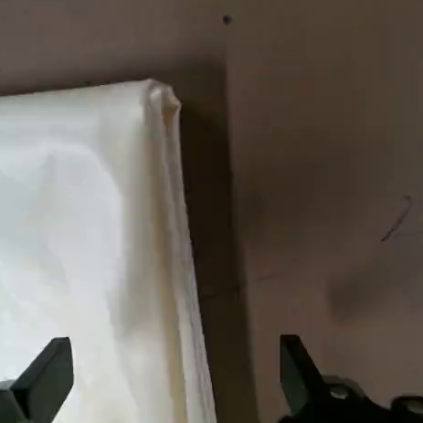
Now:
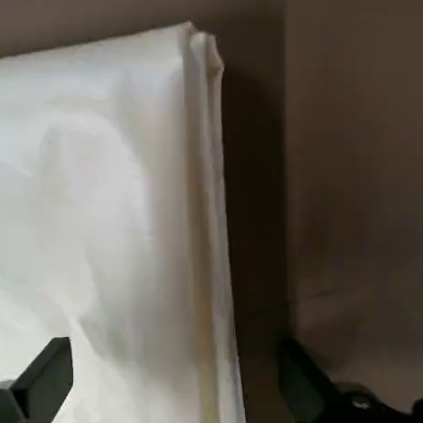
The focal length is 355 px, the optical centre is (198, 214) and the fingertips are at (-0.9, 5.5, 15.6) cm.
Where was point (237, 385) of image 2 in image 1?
[200, 349]
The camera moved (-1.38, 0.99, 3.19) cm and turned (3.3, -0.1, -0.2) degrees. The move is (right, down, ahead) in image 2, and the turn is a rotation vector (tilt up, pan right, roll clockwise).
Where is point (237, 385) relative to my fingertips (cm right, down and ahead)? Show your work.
In image 1: (200, 349)
Lens distortion: small
With the camera's turn undone = (200, 349) rotated by (-3.3, 0.1, 0.2) degrees = (200, 373)
Shift in x = 200 - 237 = -37 px
Pixels from centre = 200 - 198 = 2 px
Depth = (focal length * move right - pixels from centre * move ahead) / shift = (355 * (-1.38) - 2 * 3.19) / (-37) = (-489.9 - 6.38) / (-37) = -496.28 / (-37) = 13.4 cm
Right of the camera = (x - centre x) * depth / focal length = (237 - 198) * 13.4 / 355 = 1.5 cm
Down from the camera = (y - centre y) * depth / focal length = (385 - 214) * 13.4 / 355 = 6.5 cm
Offset = (right, down, depth) - fingertips = (1.5, 6.5, 13.4) - (-0.9, 5.5, 15.6) = (2.4, 1.0, -2.2) cm
Would closing now pinch that exact spot? maybe
